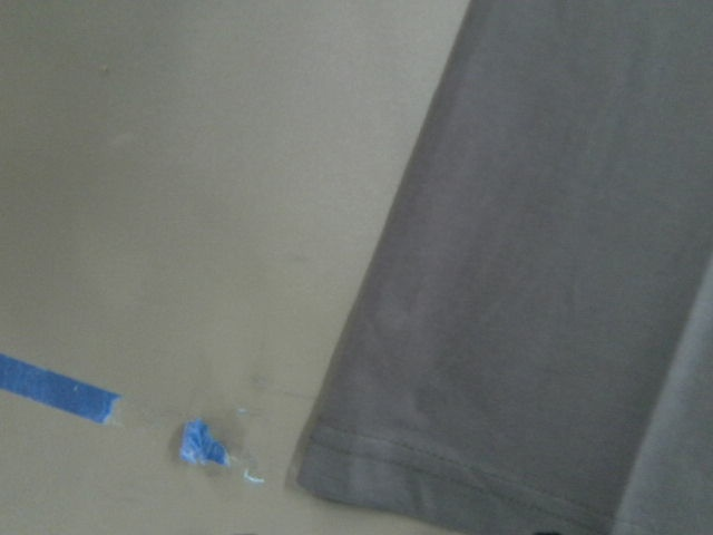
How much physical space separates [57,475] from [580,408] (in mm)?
171

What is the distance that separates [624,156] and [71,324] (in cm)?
18.6

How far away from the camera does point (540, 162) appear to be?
17.0cm

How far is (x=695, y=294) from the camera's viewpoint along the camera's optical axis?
0.177 meters

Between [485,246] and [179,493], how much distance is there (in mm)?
126

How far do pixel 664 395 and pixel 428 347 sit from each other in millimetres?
85

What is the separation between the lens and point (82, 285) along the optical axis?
159 millimetres

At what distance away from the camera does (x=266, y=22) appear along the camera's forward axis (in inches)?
6.28

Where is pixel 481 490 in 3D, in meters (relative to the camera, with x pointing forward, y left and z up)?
(0.174, -0.042, -0.074)

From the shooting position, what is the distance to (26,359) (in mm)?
159

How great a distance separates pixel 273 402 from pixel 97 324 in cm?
6.0

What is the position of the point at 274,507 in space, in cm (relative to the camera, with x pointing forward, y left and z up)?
(16.8, 2.7, -7.7)

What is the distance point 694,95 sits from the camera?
0.569 ft

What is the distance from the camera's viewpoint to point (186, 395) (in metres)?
0.164

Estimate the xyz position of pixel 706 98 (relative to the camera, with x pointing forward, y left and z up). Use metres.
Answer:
(0.174, -0.118, 0.058)

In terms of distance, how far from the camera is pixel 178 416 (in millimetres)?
164

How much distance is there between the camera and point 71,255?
158 millimetres

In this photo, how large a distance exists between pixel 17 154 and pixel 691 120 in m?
0.216
